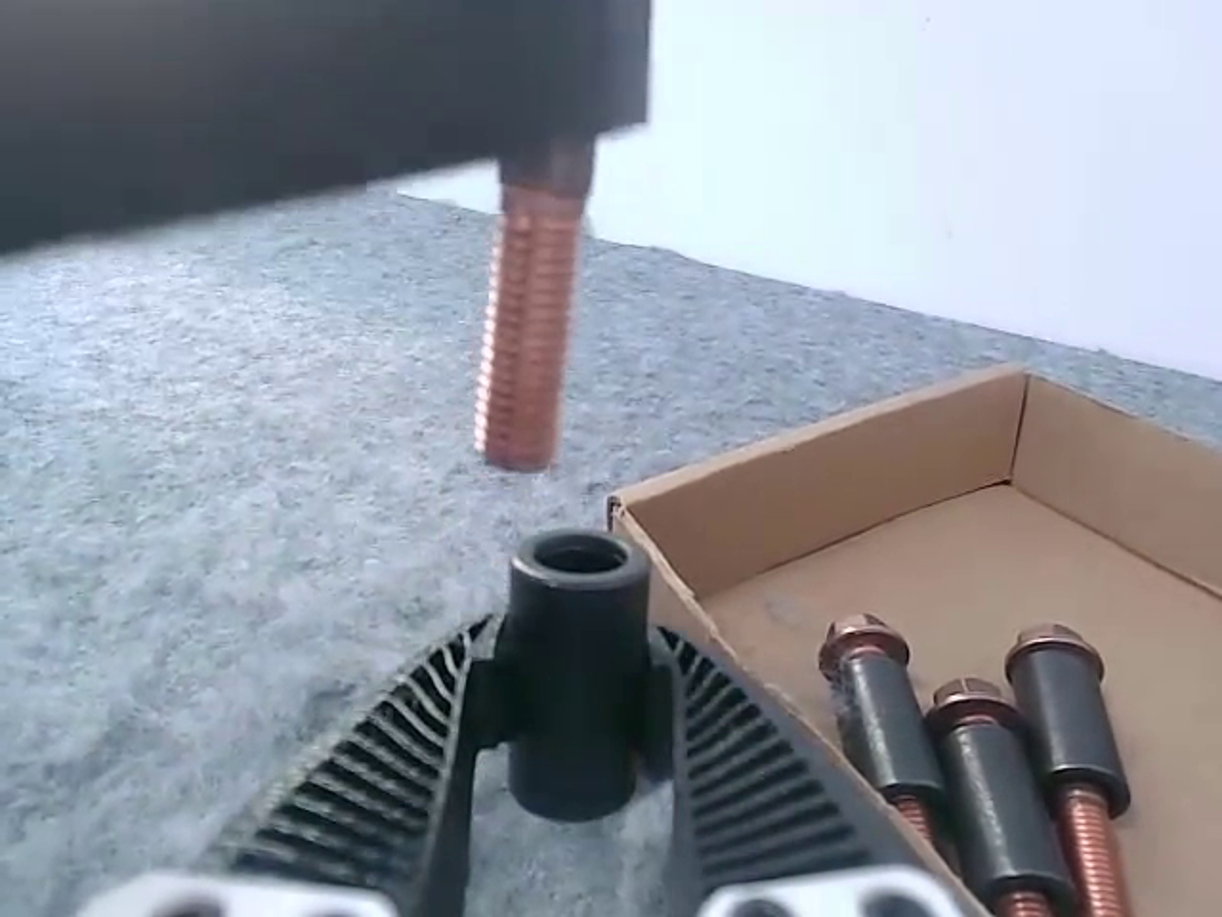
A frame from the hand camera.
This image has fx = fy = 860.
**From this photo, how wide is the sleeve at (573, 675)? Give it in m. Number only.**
0.019

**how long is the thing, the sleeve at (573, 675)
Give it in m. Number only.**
0.041

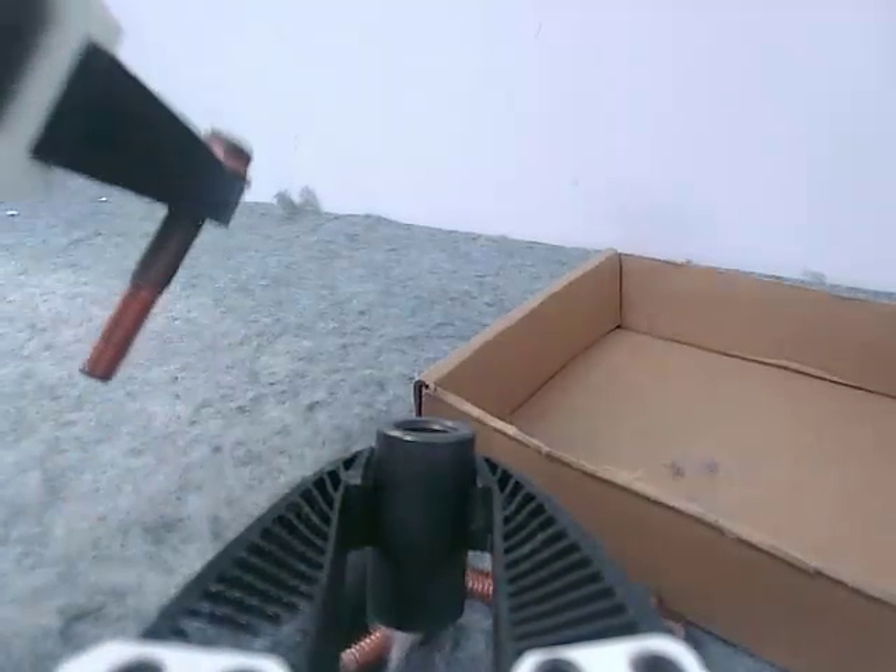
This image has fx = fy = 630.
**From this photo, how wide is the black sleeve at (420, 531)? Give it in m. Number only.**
0.018

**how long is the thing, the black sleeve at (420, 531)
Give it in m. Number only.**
0.040

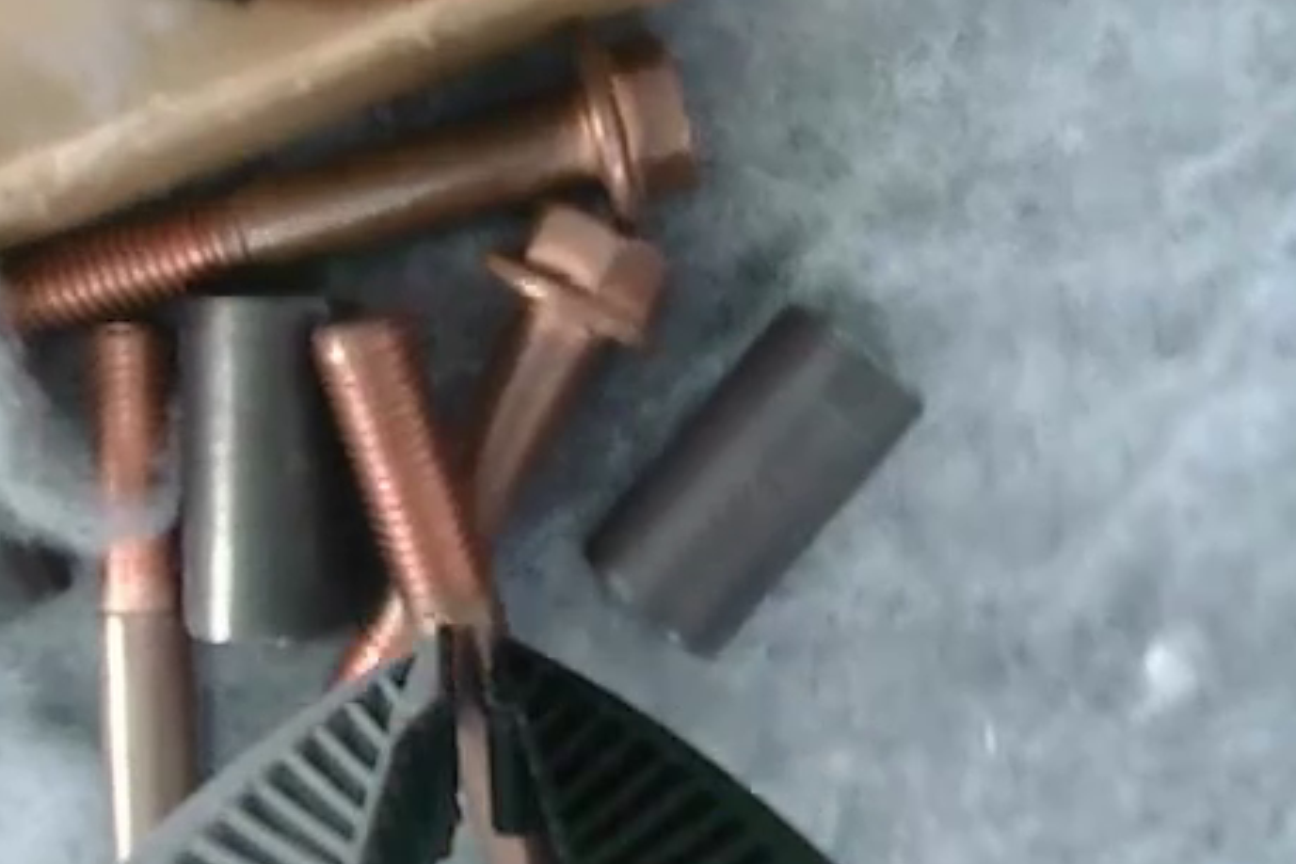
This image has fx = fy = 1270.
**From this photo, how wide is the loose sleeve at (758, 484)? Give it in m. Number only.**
0.019

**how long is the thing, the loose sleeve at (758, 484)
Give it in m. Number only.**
0.038

